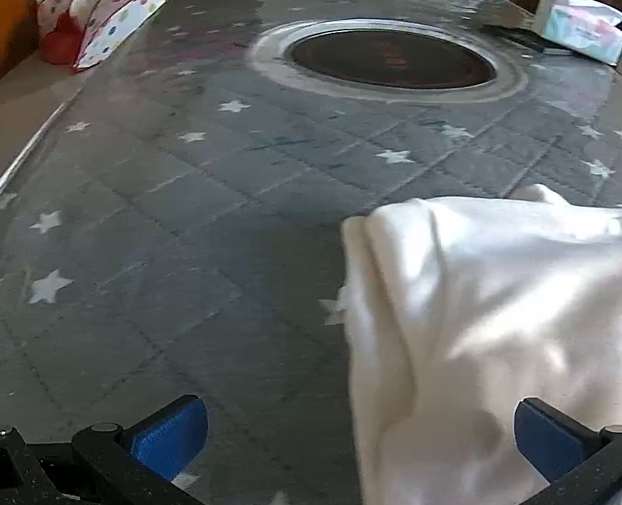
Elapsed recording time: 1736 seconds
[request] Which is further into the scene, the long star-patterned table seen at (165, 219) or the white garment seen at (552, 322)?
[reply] The more distant is the long star-patterned table.
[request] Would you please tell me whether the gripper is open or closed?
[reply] It is open.
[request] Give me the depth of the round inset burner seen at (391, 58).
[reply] It's about 0.500 m away.
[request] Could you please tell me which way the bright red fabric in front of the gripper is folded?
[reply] The fabric there is white, not red.
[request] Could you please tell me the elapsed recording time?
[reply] 1736 seconds
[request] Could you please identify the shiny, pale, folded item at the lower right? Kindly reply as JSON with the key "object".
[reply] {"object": "folded white cloth"}
